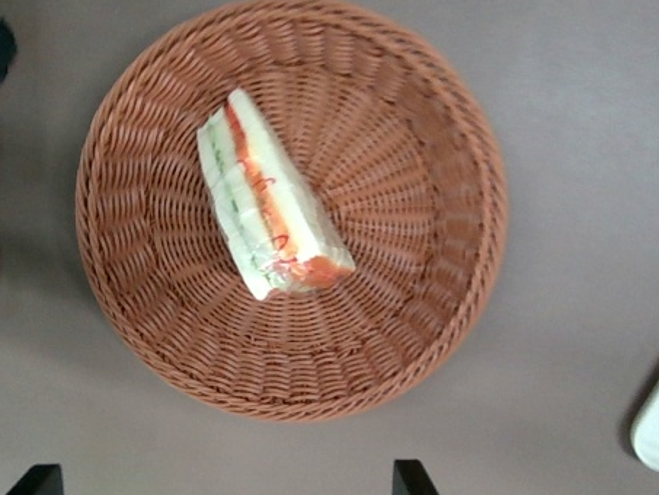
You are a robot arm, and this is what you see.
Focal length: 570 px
Compare the spot at pixel x=405, y=206 with the spot at pixel x=301, y=478: which one is closer to the camera? Tell me briefly.
=> The spot at pixel x=405, y=206, by the look of it.
Compare the spot at pixel x=185, y=475 with the spot at pixel x=50, y=140: which one is closer to the camera? Tell me briefly.
=> The spot at pixel x=50, y=140, by the look of it.
Compare the spot at pixel x=578, y=176 with the spot at pixel x=374, y=45: which one is closer to the camera? Tell me briefly.
=> The spot at pixel x=374, y=45, by the look of it.
Determine the distance from the spot at pixel x=374, y=45 to the spot at pixel x=185, y=475. Tell me briefly.
=> It's about 388 mm.
